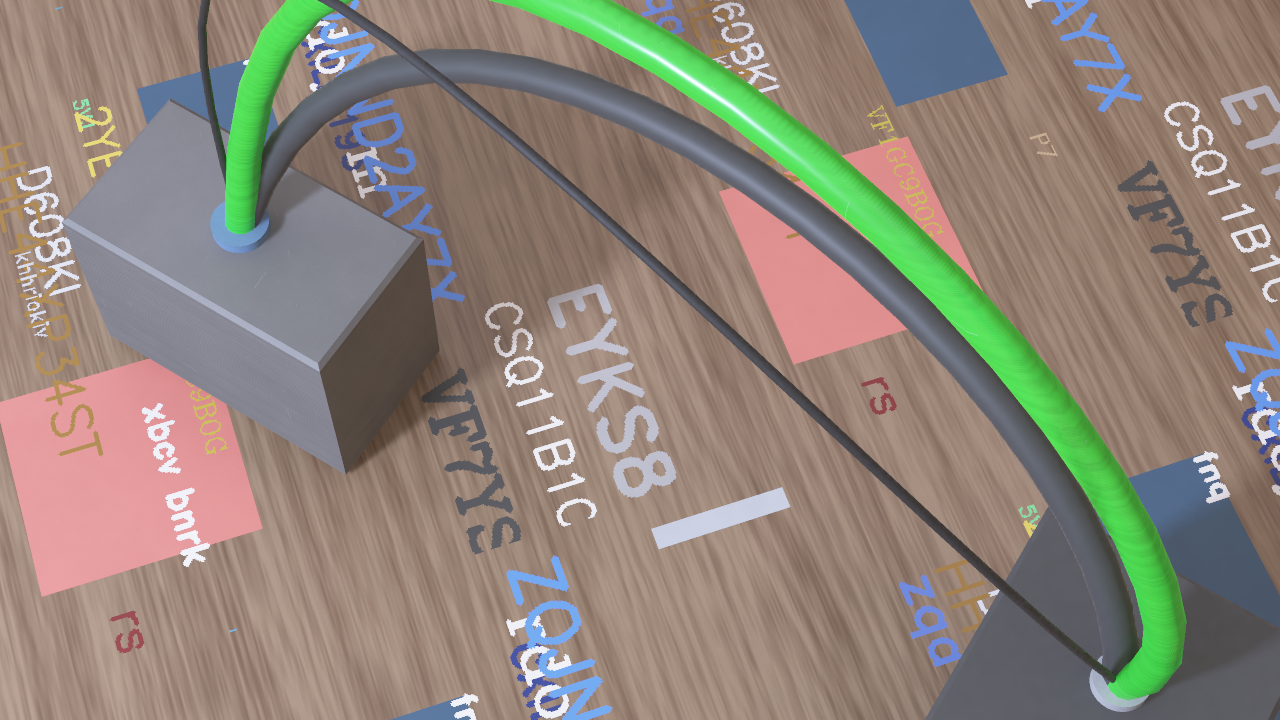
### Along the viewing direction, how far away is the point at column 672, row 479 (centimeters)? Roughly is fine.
91

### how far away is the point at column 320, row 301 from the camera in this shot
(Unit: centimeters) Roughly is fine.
84

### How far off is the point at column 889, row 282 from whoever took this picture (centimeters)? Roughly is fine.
68

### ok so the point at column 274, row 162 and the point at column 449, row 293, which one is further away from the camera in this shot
point at column 449, row 293

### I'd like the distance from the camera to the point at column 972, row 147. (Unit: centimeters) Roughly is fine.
100

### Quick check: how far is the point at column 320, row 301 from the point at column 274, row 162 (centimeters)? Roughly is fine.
6

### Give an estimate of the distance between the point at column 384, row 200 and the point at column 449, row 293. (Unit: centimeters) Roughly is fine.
6

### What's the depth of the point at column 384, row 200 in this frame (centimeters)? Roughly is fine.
98

